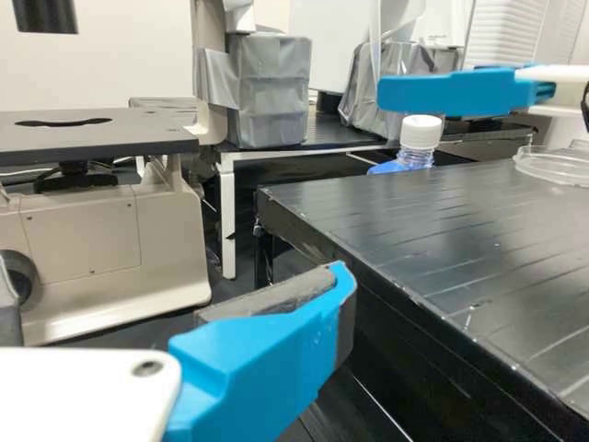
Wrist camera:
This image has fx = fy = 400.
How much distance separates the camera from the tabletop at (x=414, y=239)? Around 23.8 centimeters.
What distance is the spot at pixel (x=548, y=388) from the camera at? Somewhere near 13.2 centimeters.
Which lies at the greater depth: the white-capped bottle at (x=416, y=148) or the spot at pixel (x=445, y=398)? The white-capped bottle at (x=416, y=148), by depth.
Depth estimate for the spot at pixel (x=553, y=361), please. Approximately 14.5 centimeters.
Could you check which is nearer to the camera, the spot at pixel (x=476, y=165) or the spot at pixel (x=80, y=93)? I'd say the spot at pixel (x=476, y=165).
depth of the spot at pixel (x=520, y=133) Somewhere near 68.4 centimeters.
